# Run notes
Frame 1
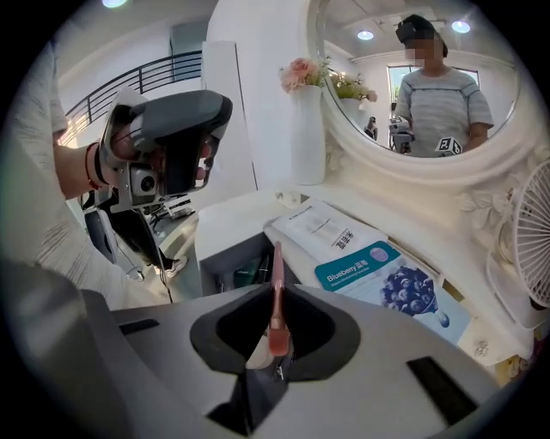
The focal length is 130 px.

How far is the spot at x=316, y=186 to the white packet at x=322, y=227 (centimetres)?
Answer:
16 cm
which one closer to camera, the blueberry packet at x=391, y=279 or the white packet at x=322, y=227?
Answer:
The blueberry packet
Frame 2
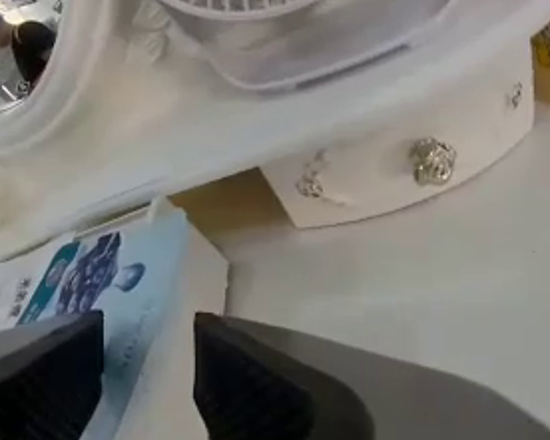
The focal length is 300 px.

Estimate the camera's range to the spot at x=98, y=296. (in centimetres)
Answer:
14 cm
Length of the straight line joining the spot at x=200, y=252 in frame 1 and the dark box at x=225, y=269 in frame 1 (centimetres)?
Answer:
13 cm
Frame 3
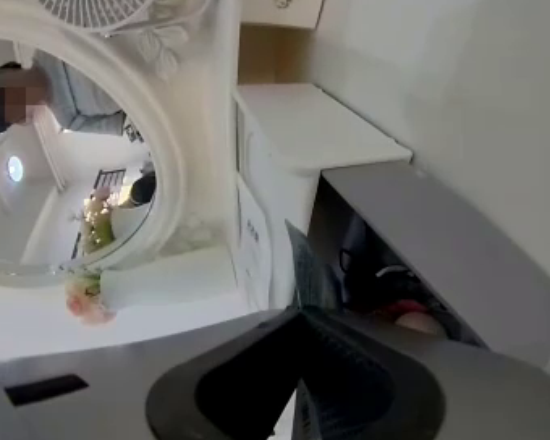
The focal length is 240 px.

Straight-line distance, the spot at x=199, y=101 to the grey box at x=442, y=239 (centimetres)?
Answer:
33 cm
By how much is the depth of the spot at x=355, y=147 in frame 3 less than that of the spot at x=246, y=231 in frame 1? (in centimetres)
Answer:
21 cm
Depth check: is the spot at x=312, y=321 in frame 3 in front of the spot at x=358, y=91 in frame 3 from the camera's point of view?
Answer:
Yes
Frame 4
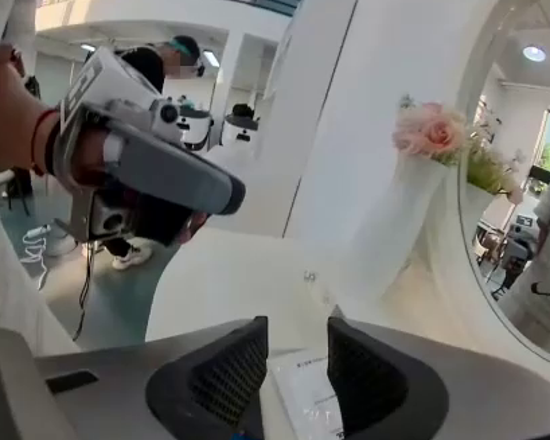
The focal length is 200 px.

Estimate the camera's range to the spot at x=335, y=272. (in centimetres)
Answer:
35 cm
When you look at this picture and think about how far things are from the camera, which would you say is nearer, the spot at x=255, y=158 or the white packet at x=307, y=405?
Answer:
The white packet at x=307, y=405
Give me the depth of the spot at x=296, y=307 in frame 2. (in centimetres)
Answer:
19 cm
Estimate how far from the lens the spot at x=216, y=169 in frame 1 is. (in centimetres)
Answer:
97 cm
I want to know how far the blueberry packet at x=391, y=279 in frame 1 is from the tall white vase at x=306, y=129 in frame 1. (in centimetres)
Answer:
32 cm
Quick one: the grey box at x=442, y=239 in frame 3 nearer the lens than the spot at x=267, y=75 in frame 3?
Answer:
Yes
